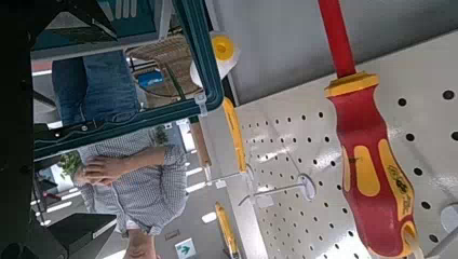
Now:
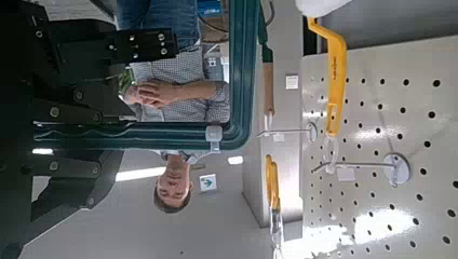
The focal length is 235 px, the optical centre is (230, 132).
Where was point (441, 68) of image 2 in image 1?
[302, 107]
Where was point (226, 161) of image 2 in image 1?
[200, 220]
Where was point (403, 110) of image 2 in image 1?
[294, 140]
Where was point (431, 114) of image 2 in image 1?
[309, 139]
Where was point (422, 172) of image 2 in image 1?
[320, 183]
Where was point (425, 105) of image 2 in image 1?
[304, 133]
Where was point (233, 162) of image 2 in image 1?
[208, 220]
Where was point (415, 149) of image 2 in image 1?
[310, 168]
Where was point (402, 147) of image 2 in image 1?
[303, 168]
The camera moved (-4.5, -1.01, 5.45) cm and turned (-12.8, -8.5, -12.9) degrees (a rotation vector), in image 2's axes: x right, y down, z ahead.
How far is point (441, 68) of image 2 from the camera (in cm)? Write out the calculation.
Same point in image 1: (302, 107)
Lens distortion: small
With the camera's turn undone = (302, 107) rotated by (12.8, 8.5, 12.9) degrees = (357, 72)
Parallax in x = 357 − 441 = -84 px
Pixels from centre = 357 − 230 = 127 px
Depth = (focal length × move right − pixels from centre × move ahead) ÷ parallax = (235 × (-4.5) − 127 × 5.45) ÷ (-84) = (-1057.5 − 692.15) ÷ (-84) = -1749.65 ÷ (-84) = 20.8 cm
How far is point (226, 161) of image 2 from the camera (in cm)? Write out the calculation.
Same point in image 1: (200, 220)
Lens distortion: small
With the camera's turn undone = (200, 220) rotated by (12.8, 8.5, 12.9) degrees = (224, 159)
Parallax in x = 224 − 226 = -2 px, too small to triangulate
Depth ≈ 374.7 cm
